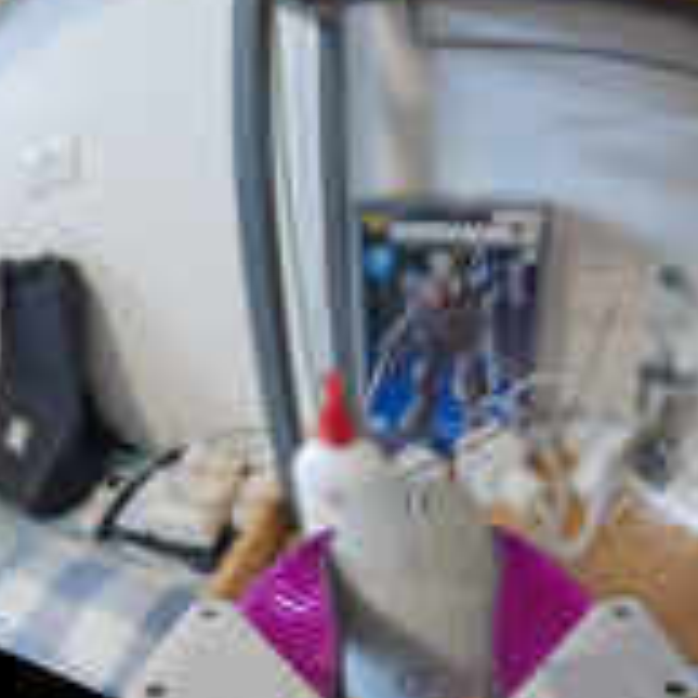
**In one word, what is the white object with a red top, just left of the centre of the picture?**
Bottle

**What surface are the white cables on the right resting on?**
They are resting on a light brown, wood-coloured desktop.

**I need to know if the spot at pixel x=359, y=484 is closer than 8 inches to the camera.**
No.

**how far away is the black bag at x=35, y=381 from the camera in this shot
I need it in inches. Leave out the unit.**
30.8

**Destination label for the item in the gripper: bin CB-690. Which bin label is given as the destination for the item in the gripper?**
The destination bin label is CB-690.

**Looking at this photo, what's the depth of the spot at pixel x=208, y=673 (inches)? Leave out the unit.**
2.8

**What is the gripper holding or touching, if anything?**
The gripper is holding a light grey computer mouse between its magenta fingers.

